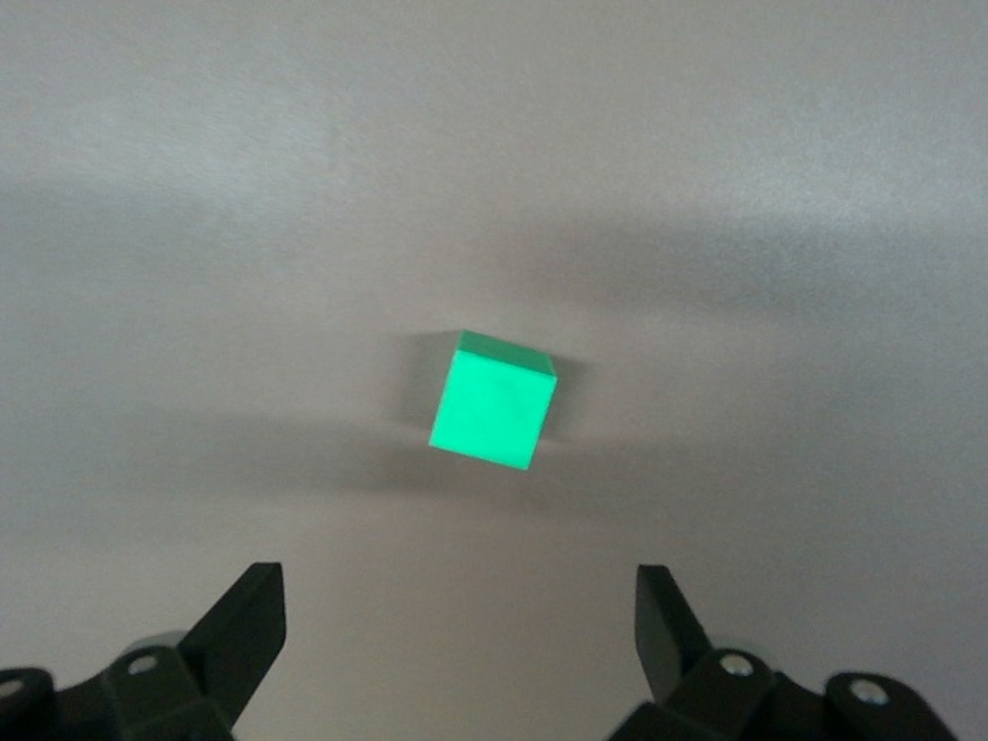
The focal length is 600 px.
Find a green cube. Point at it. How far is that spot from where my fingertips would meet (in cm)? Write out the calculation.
Where the fingertips would meet: at (460, 602), depth ≈ 16.4 cm
Green cube: at (491, 412), depth ≈ 21.3 cm
Forward = object depth − fingertip depth = 21.3 − 16.4 = 4.9 cm
Right of the fingertips ≈ 0.8 cm
Down from the fingertips ≈ -4.9 cm
Straight-line distance = √(forward² + right² + down²) = √(4.9² + 0.8² + (-4.9)²) = 7.0 cm
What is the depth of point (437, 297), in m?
0.231
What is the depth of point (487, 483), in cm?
25.2
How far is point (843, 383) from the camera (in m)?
0.238
